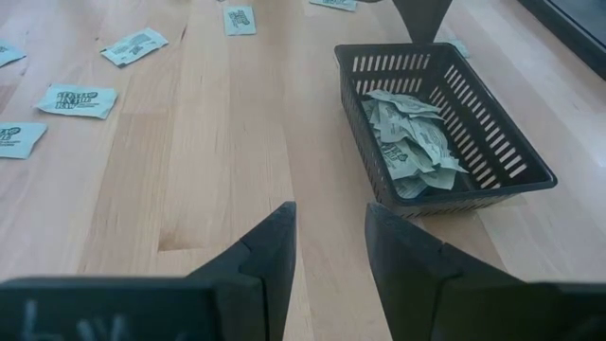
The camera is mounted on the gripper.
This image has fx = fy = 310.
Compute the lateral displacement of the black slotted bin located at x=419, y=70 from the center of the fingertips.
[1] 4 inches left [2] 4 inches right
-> [2] 4 inches right
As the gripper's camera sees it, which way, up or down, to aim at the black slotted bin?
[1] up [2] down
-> [1] up
